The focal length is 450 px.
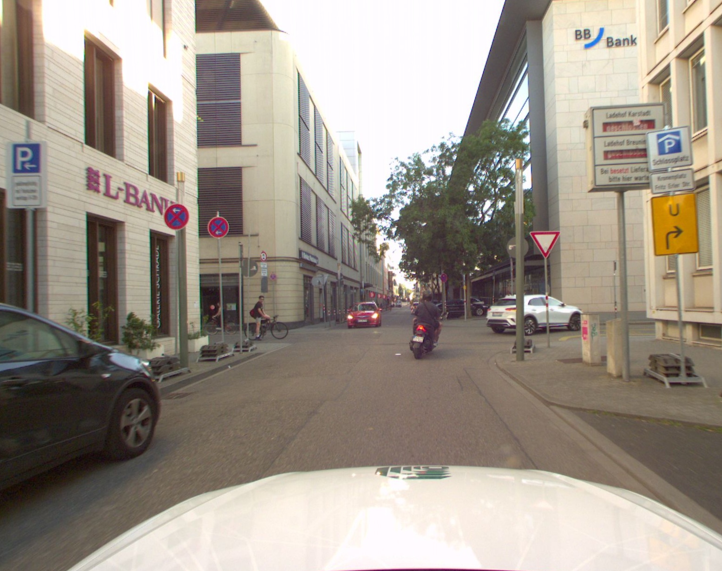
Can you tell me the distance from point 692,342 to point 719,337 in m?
0.81

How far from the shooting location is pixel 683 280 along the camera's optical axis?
33.9 feet

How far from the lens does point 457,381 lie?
26.6 ft

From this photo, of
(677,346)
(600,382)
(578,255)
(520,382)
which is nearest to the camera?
(600,382)

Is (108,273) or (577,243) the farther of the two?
(577,243)

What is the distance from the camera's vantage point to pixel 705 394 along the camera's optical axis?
18.5 ft

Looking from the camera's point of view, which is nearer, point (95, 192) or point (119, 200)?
point (95, 192)

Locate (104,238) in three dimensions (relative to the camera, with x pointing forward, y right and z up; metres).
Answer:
(11.91, -6.27, 1.14)

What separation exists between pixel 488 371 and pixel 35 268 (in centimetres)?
921

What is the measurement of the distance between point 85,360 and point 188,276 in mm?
11263

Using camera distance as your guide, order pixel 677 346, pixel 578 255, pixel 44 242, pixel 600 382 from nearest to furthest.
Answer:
pixel 600 382
pixel 44 242
pixel 677 346
pixel 578 255

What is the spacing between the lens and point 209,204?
28244 mm

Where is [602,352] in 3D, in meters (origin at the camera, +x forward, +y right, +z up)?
(8.36, 4.74, -1.29)

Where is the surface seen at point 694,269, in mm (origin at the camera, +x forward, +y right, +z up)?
(10237, 8177, 393)

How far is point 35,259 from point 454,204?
21223 millimetres

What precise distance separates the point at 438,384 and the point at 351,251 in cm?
4768

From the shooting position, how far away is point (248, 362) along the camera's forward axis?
1246 cm

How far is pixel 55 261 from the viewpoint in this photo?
973 cm

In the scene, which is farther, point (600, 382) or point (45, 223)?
point (45, 223)

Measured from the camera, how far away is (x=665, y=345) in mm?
10485

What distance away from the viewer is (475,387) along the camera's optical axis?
24.6 ft

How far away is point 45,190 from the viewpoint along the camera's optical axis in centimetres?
670

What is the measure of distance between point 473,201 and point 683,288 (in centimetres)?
2086
